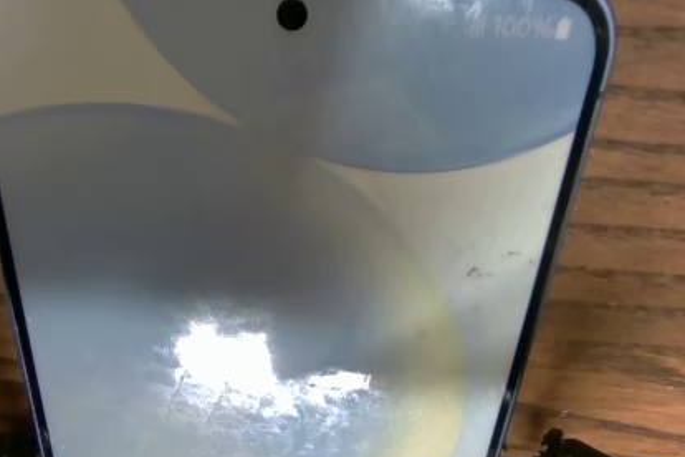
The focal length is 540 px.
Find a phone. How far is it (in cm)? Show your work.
Location: (275, 270)
Endpoints: (4, 269), (550, 269)
Size in pixels = 550 − 4 = 546 px
Actual size ≈ 7.6 cm
Depth = focal length × actual size ÷ size in pixels = 540 × 7.6 ÷ 546 = 7.5 cm
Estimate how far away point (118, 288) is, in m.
0.075
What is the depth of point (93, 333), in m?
0.078
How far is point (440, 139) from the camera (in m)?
0.066
